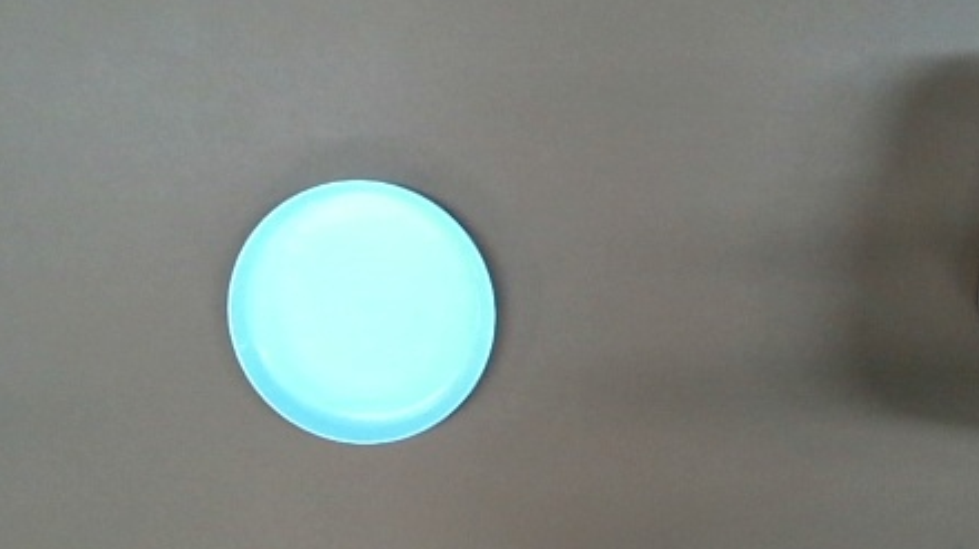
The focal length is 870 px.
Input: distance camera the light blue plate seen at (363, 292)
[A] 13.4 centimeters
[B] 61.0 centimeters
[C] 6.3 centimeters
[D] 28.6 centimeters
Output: [B] 61.0 centimeters
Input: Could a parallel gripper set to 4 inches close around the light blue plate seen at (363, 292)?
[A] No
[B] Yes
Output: [A] No
